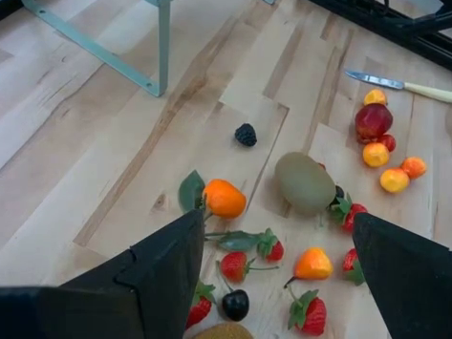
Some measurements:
### How far must I translate sideways so my jaws align with the kiwi at (305,182)?
44 mm right

### Please report the distance between the fingertips and the orange at (225,203).
about 180 mm

### From where this photo was taken, how far away is the kiwi at (305,182)?
about 318 mm

### I need to know which of the leaf at (193,184) and the red apple at (374,117) is closer to the gripper fingertips.
the leaf

